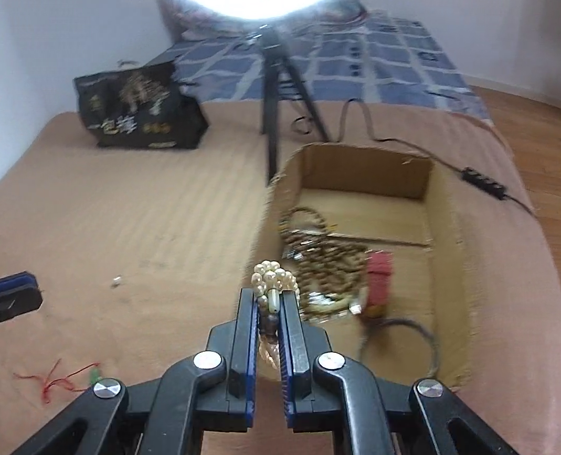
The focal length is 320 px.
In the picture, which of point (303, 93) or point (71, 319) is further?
point (303, 93)

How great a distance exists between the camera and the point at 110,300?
30.7 cm

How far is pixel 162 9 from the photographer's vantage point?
0.958m

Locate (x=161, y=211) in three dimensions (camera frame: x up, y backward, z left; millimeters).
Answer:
(20, -396, 153)

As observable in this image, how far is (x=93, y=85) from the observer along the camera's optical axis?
0.446 meters

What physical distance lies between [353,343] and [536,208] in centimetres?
91.7

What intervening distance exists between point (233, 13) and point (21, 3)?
605mm

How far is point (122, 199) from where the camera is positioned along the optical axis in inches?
16.58

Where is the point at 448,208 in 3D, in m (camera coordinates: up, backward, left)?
(0.016, -0.284, -0.165)

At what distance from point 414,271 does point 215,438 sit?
238 mm

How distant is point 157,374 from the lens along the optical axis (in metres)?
0.253

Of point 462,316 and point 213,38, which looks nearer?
point 462,316

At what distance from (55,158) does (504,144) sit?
0.861 metres

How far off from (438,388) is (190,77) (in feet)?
2.785

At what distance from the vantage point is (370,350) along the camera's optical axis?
0.822 ft

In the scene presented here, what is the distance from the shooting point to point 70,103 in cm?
68.1

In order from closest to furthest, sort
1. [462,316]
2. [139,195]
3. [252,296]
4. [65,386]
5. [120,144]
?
[252,296] → [462,316] → [65,386] → [139,195] → [120,144]

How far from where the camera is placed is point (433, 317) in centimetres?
26.5

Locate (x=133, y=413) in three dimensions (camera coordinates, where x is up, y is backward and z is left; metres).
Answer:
(-0.045, -0.061, 0.034)

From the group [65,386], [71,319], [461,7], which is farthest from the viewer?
[461,7]

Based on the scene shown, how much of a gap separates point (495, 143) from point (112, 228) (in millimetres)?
621

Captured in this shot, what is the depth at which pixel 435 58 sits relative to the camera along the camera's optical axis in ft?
2.614

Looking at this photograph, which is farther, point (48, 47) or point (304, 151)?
point (48, 47)
